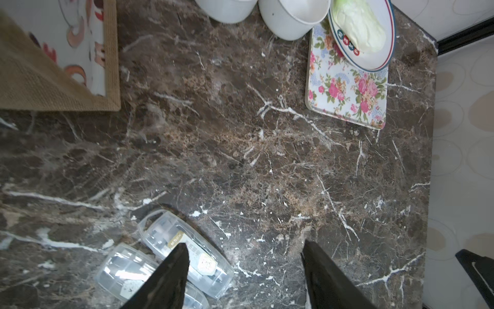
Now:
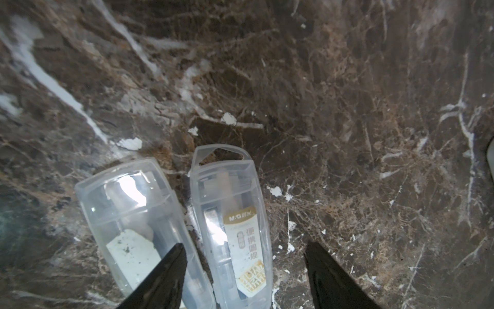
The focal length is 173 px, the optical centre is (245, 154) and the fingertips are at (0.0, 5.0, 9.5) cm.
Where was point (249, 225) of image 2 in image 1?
[184, 240]
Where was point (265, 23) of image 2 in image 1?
[136, 154]
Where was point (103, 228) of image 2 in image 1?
[114, 287]
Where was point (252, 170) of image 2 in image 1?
[170, 215]
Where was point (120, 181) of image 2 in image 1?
[112, 262]
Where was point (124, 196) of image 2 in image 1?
[116, 267]
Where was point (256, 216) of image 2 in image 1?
[184, 233]
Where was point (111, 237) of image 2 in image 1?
[120, 289]
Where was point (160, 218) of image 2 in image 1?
[139, 266]
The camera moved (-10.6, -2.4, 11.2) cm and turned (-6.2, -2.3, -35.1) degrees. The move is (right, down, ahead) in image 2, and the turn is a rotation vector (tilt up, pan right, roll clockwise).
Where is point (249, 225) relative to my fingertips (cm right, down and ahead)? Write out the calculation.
Match in image 1: (184, 240)
Lens distortion: small, but non-square pixels can throw off triangulation
Depth by eye ≈ 11.3 cm
Right of the camera ≈ 0.3 cm
Down from the camera ≈ 4.3 cm
From the fingertips = (right, down, depth) - fingertips = (0.3, 4.3, 11.3) - (0.0, 5.0, 9.5) = (0.3, -0.7, 1.8) cm
Between the fingers? no
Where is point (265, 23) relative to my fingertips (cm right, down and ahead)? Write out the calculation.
Match in image 1: (136, 154)
Lens distortion: small
Corrected for the turn = (136, 154) rotated by (6.2, 2.3, 35.1) degrees = (168, 76)
Shift in x = 168 - 265 = -97 px
Pixels from centre = 168 - 245 = -77 px
Depth = (focal length * move right - pixels from centre * move ahead) / shift = (173 * (-10.6) - (-77) * 11.2) / (-97) = (-1833.8 - (-862.4)) / (-97) = -971.4 / (-97) = 10.0 cm
Right of the camera ≈ 1.2 cm
Down from the camera ≈ -7.1 cm
From the fingertips = (right, down, depth) - fingertips = (1.2, -7.1, 10.0) - (0.0, 5.0, 9.5) = (1.2, -12.1, 0.5) cm
Between the fingers? no
